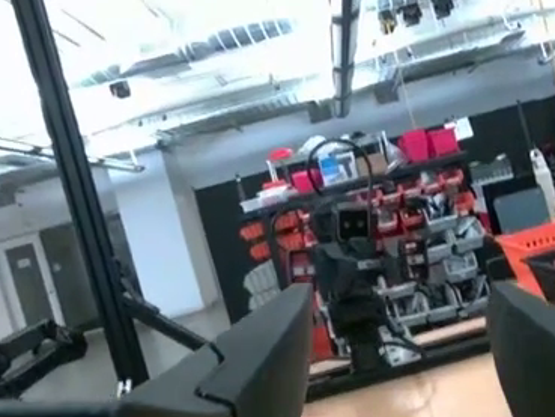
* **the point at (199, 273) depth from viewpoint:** 5.3 metres
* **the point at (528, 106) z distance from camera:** 4.6 metres
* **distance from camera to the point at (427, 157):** 2.3 metres
